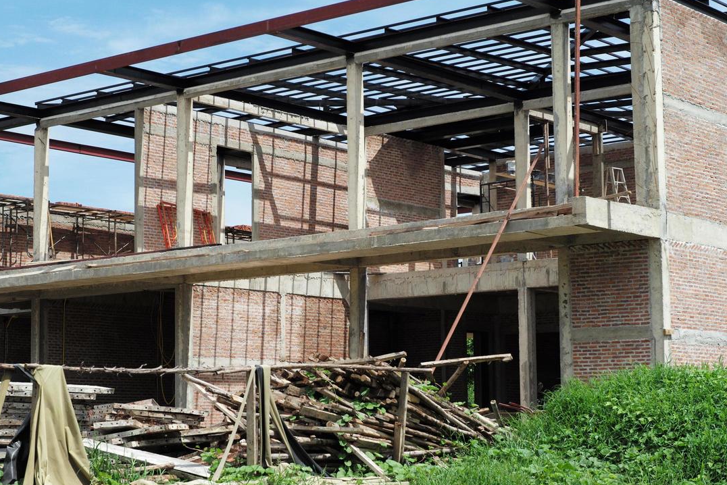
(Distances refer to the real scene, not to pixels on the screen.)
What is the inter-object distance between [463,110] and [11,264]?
12.7m

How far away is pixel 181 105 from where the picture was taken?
877 inches

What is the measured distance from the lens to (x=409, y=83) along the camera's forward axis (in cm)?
2261

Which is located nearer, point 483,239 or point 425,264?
point 483,239

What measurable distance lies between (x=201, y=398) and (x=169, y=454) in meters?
8.25

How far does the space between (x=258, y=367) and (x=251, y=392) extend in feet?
1.12

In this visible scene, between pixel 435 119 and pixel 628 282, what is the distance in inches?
325

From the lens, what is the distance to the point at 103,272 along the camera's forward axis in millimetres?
22587

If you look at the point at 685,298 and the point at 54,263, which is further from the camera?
the point at 54,263

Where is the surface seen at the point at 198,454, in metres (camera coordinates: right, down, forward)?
(-2.25, 2.90, 14.76)

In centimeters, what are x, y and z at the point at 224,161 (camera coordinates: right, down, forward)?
(-328, -190, 2553)

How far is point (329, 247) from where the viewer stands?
64.6 ft

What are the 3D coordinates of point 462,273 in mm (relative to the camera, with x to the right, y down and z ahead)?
(2242, 712, 24521)

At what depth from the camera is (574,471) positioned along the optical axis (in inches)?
490

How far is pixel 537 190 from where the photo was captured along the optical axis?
2796cm

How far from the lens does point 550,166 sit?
1118 inches

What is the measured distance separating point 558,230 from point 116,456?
748 cm

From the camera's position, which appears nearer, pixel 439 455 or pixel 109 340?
pixel 439 455

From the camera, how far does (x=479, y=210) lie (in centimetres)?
3005

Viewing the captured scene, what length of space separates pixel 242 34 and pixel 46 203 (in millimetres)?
7839

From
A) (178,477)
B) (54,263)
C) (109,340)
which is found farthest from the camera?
(109,340)

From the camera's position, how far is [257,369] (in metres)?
12.5

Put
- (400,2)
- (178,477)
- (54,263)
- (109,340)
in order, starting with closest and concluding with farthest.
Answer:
1. (178,477)
2. (400,2)
3. (54,263)
4. (109,340)
